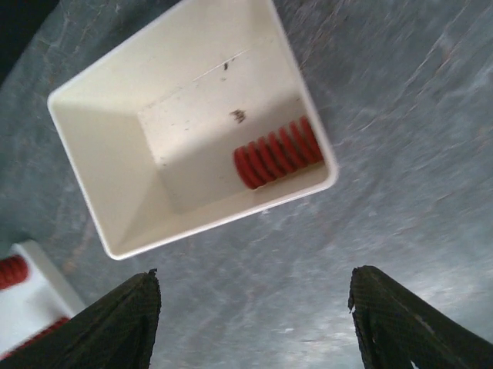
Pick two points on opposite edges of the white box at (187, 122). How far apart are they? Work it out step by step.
Physical size ≈ 11.0 cm
Edge pixels: (148, 24), (227, 222)
Apparent size = √((227 - 148)² + (222 - 24)²) = 213 px
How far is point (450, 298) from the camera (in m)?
0.195
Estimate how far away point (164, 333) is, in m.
0.277
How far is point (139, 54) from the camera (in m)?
0.174
